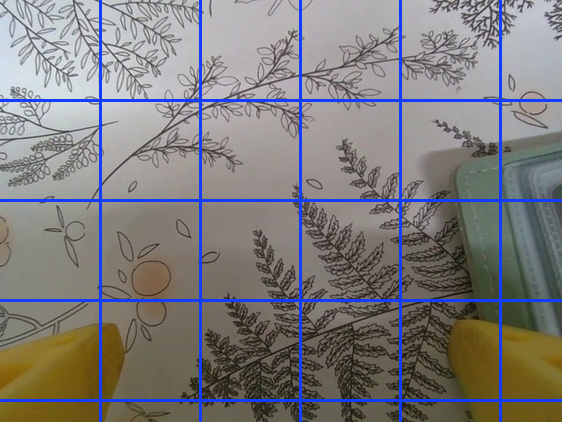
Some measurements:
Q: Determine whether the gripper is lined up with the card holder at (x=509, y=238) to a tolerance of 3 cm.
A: no
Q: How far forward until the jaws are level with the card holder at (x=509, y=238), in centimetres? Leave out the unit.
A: 0.6
